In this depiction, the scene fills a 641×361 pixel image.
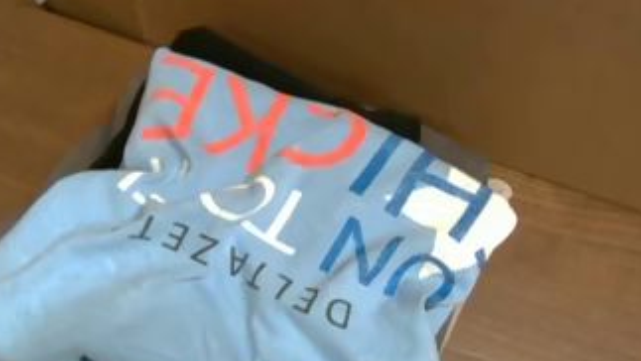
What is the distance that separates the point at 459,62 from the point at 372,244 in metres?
0.193

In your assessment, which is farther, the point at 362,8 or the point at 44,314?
the point at 362,8

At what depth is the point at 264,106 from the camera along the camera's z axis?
14.11 inches

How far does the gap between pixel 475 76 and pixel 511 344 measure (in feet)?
0.654

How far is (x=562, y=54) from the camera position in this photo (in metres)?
0.420

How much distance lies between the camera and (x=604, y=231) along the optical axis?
53.4 centimetres

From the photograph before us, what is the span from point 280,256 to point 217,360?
0.058m

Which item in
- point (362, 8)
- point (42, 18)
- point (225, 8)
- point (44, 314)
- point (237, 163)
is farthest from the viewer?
point (42, 18)

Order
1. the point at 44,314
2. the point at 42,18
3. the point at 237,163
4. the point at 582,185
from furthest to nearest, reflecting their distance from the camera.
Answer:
the point at 42,18 → the point at 582,185 → the point at 237,163 → the point at 44,314

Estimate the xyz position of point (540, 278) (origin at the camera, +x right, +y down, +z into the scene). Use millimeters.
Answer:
(172, 77, 508)

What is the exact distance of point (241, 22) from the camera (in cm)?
50.1

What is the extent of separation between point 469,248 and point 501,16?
16.7 centimetres

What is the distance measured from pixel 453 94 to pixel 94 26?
1.063 ft

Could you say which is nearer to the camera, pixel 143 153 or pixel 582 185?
pixel 143 153

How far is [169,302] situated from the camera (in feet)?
1.004

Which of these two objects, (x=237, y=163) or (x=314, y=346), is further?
(x=237, y=163)

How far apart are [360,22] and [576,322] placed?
27.9 cm

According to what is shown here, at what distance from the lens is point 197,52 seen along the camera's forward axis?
41.6 centimetres

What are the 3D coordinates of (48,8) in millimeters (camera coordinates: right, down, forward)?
(-248, -156, 582)

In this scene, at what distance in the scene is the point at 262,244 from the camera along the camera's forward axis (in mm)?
319

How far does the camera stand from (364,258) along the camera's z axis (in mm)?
316

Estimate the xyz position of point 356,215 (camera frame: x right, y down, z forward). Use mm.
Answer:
(18, 18, 326)

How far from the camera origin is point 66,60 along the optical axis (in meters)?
0.559
